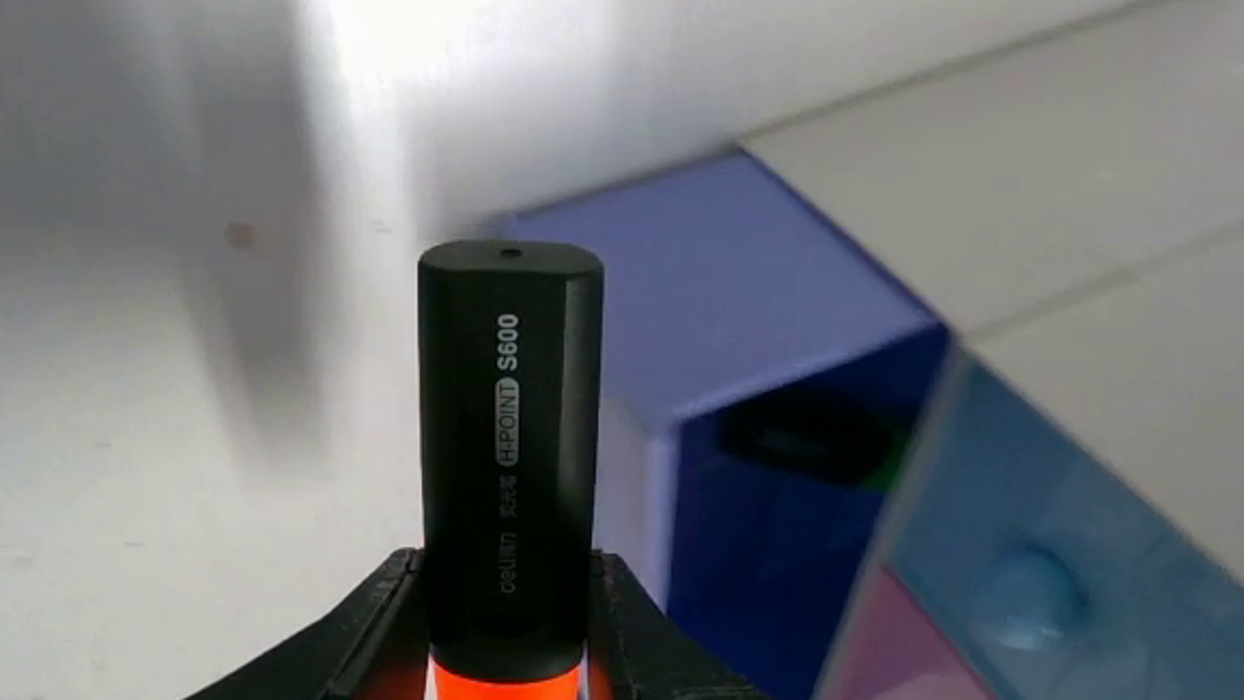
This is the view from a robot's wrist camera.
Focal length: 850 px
estimated depth of the orange-capped highlighter @ (509,311) = 11.4 cm
the light blue knob @ (1032,606) width, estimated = 2.0 cm
the blue drawer @ (1075,597) depth value = 15.6 cm
